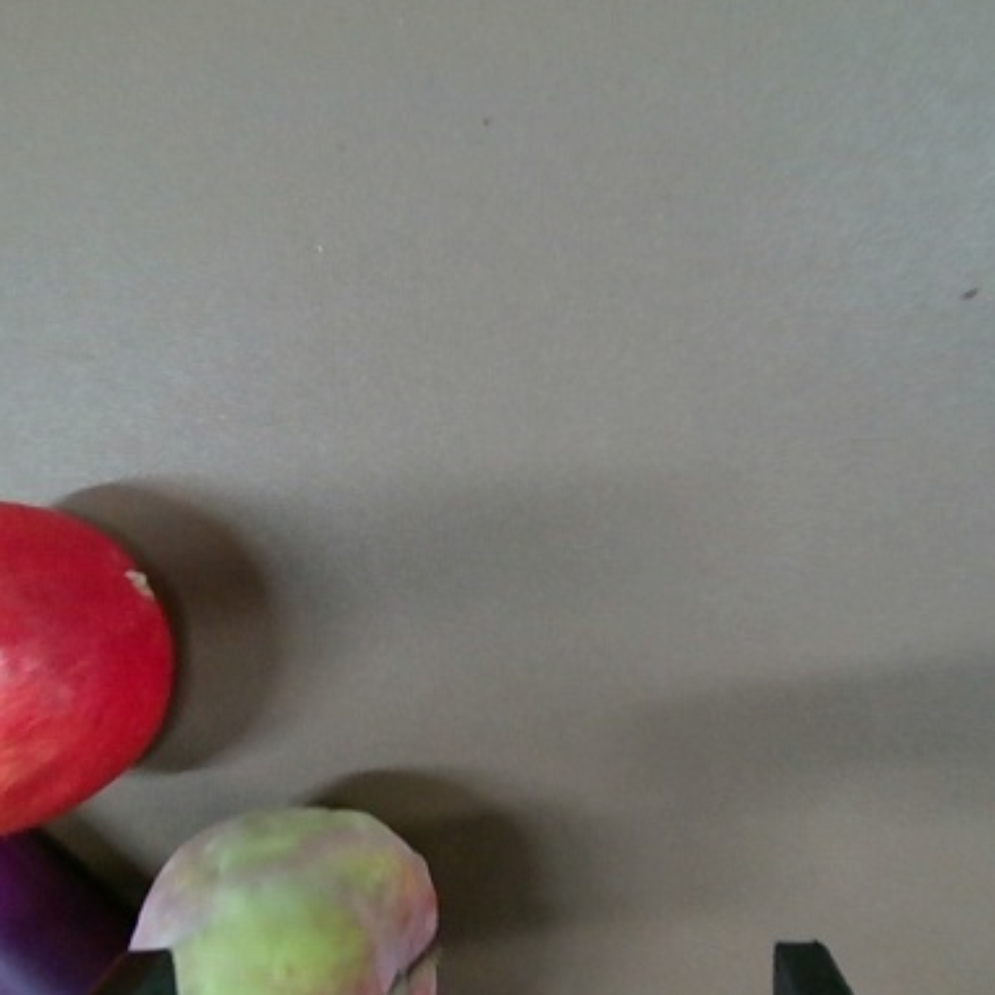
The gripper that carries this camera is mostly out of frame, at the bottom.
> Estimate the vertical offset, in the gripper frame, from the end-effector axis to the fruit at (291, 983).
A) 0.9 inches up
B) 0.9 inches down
B
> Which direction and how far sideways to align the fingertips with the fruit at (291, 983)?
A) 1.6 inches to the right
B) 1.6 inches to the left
B
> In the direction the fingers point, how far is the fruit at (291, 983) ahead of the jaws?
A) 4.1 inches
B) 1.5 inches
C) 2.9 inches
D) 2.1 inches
B
